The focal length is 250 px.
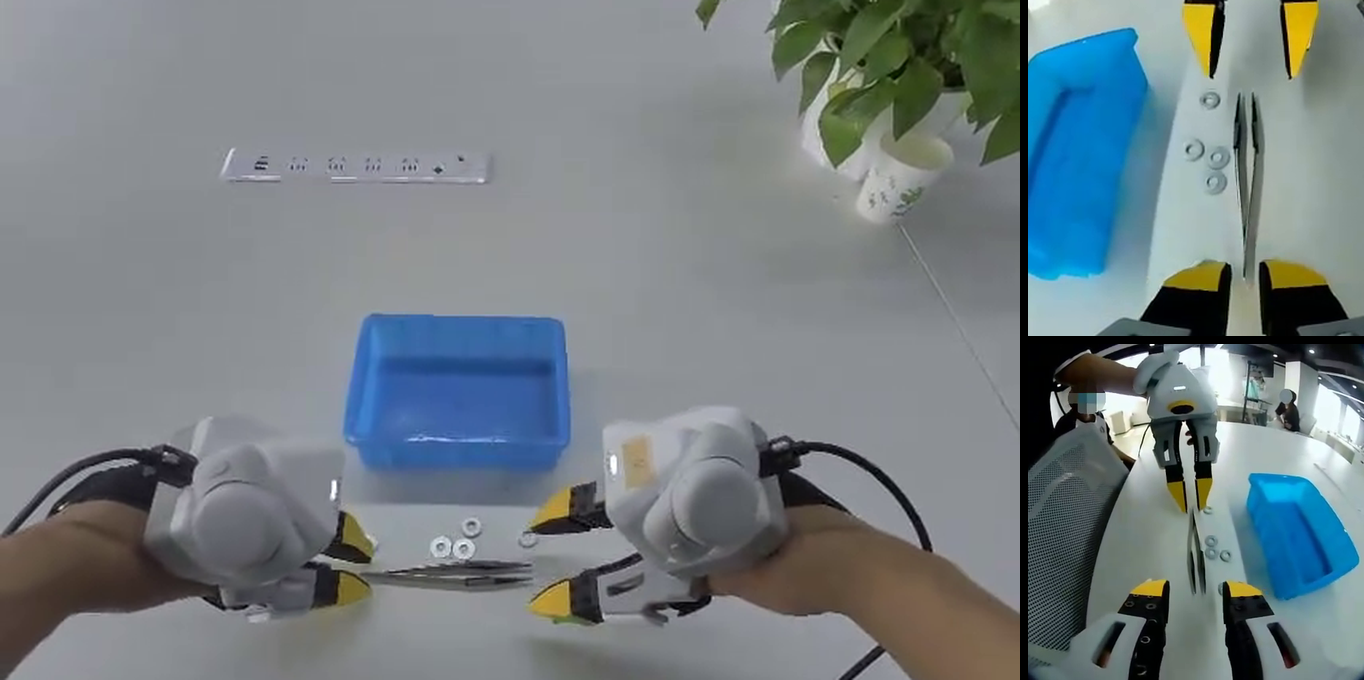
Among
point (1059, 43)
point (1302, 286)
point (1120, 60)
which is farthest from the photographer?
point (1059, 43)

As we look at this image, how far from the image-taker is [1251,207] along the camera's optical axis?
0.140m

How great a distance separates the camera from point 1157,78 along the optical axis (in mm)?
205

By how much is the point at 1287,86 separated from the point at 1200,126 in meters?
0.071

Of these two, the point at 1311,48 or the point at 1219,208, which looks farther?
the point at 1311,48

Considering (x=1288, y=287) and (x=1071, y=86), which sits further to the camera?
(x=1071, y=86)

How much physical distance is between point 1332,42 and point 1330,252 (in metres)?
0.182

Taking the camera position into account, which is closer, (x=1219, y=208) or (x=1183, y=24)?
(x=1219, y=208)

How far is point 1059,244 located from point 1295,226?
12.3cm

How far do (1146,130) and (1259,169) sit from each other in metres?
0.085

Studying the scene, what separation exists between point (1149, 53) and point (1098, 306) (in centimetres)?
21.6

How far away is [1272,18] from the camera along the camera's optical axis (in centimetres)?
21.5

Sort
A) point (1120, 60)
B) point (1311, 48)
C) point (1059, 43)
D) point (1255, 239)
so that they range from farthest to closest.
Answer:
point (1059, 43)
point (1311, 48)
point (1120, 60)
point (1255, 239)

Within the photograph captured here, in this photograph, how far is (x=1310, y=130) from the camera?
152 mm

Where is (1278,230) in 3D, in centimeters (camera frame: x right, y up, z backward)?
(4.4, -3.5, -13.1)

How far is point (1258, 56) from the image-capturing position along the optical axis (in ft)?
0.629

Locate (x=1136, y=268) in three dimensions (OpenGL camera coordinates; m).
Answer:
(-0.037, -0.059, -0.140)

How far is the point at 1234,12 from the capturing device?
231mm

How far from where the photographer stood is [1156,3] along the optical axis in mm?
275

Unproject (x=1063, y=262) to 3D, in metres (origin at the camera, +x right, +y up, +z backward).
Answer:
(-0.067, -0.047, -0.106)

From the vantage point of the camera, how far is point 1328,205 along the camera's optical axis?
12.9cm

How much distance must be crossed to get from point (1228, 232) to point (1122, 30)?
15.4cm

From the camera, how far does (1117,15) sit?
28.6 cm
